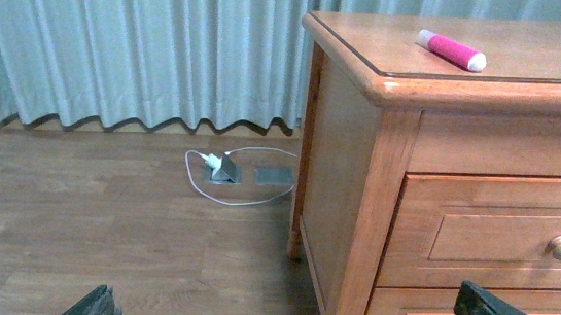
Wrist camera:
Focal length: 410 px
Are the gripper fingertips closer than 30 cm to the drawer at (483, 230)? Return a boolean.
=> false
Are the gripper fingertips closer than 50 cm to the marker at (469, 59)? Return a boolean.
=> true
